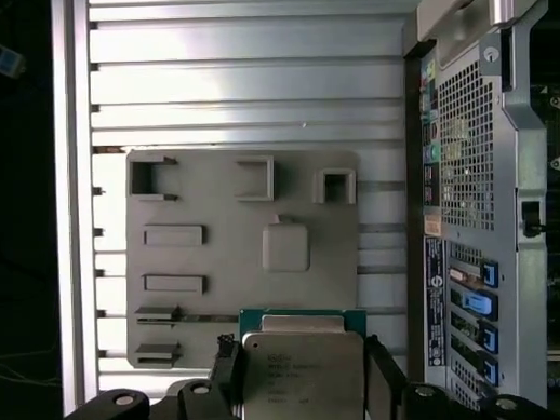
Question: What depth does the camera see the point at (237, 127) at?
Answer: The camera is 40 centimeters from the point at (237, 127).

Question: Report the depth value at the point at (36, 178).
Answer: 120 centimeters from the camera.

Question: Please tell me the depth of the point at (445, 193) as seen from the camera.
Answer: Looks like 34 centimeters.

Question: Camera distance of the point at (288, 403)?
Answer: About 15 centimeters.

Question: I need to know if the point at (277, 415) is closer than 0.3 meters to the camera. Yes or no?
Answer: Yes

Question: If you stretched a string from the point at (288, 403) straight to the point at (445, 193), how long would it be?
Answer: Around 24 centimeters.

